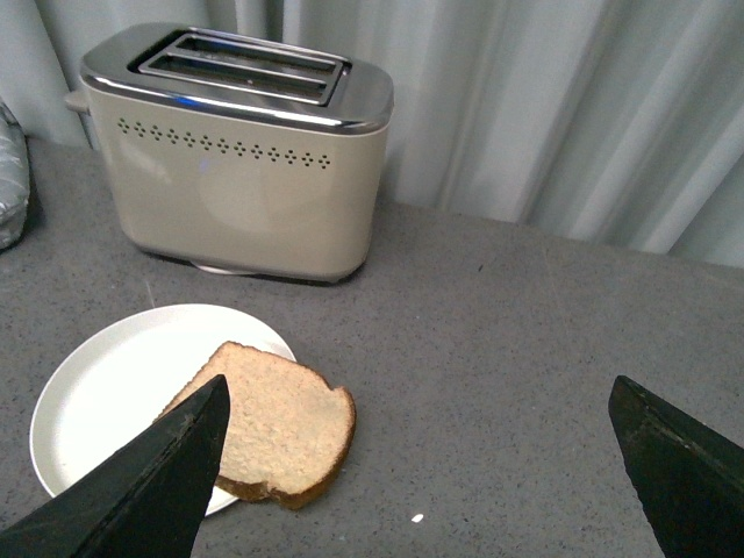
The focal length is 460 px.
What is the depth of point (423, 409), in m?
0.388
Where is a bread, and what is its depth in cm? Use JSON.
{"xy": [291, 427], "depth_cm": 32.5}
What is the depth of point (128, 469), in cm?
7.0
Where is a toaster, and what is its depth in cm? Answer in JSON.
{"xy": [241, 142], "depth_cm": 36.4}
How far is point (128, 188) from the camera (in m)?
0.406
